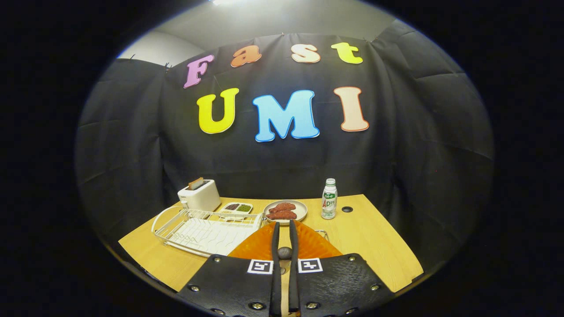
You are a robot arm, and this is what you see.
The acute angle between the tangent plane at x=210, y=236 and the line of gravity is 89°.
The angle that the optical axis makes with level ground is 9°.
